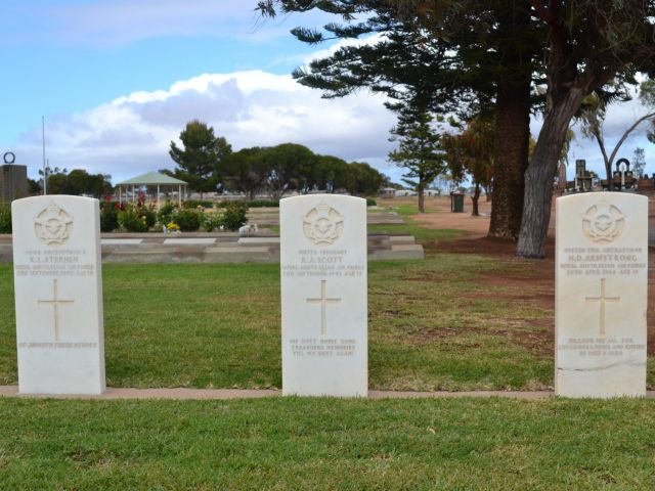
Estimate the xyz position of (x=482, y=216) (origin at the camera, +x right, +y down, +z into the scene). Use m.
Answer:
(8.41, -1.58, 40.88)

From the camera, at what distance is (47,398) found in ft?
18.9

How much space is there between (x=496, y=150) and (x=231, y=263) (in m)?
8.13

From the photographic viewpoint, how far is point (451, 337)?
8.11 meters

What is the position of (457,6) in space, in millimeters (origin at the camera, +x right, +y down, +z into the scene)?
(2155, -3947, 12445)

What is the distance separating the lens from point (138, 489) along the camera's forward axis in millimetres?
3904

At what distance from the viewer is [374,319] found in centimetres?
921

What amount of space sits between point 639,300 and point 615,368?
55cm

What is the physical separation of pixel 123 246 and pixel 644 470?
14.3m

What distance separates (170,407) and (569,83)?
1252 centimetres

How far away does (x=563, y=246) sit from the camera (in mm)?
5680

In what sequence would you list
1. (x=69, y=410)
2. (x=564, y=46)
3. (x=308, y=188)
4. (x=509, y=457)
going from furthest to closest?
1. (x=308, y=188)
2. (x=564, y=46)
3. (x=69, y=410)
4. (x=509, y=457)

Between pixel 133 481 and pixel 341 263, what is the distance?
2356 millimetres

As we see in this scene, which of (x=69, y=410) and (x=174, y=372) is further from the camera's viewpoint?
(x=174, y=372)

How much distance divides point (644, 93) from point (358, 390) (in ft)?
183

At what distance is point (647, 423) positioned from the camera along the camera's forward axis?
491 centimetres

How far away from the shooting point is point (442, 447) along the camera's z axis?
445 centimetres

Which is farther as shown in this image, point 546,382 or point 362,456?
point 546,382

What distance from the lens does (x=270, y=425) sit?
4879 millimetres

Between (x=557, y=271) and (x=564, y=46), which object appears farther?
(x=564, y=46)

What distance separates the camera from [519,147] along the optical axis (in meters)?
19.6

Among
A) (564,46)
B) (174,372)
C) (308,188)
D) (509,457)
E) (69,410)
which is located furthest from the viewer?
(308,188)

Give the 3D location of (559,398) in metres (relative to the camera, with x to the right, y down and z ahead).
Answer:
(1.73, 1.14, 5.62)
